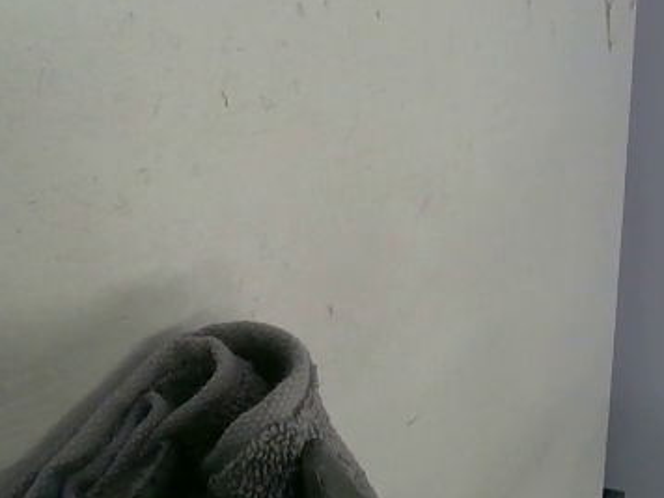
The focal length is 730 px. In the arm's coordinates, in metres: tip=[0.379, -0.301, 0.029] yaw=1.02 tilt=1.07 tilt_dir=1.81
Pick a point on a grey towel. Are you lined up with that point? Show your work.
Grey towel: pixel (226, 392)
Where the gripper would land if lowered straight down: (153, 426)
Gap right in the image ≈ -0.004 m
Gap up in the image ≈ 0.013 m
Image right, in the arm's axes = (cos(yaw), sin(yaw)) = (cos(1.02), sin(1.02)) = (0.523, 0.852)
Image up, in the arm's axes = (-sin(yaw), cos(yaw)) = (-0.852, 0.523)
Move = gap right × image right + gap up × image up = -0.004 × (0.523, 0.852) + 0.013 × (-0.852, 0.523) = (-0.013, 0.003) m
Goal = tip + move = (0.379, -0.301) + (-0.013, 0.003) = (0.366, -0.298) m
Length of the move = √((-0.013)² + 0.003²) = 0.013 m
Lined up (within 0.02 m)? 0.013 < 0.02, so yes
